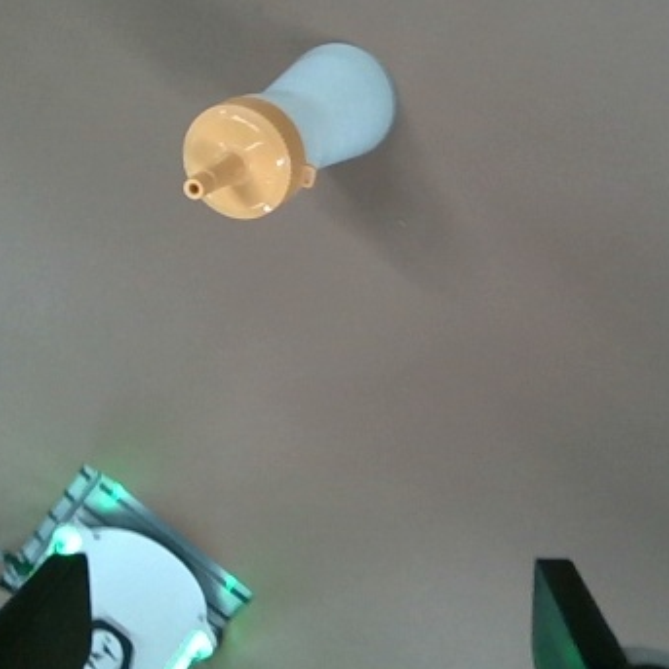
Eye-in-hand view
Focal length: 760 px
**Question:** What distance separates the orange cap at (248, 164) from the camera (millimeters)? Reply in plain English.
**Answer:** The orange cap at (248, 164) is at a depth of 335 mm.

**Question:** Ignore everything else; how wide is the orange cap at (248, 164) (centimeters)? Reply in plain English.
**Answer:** The real width of the orange cap at (248, 164) is roughly 5.7 cm.

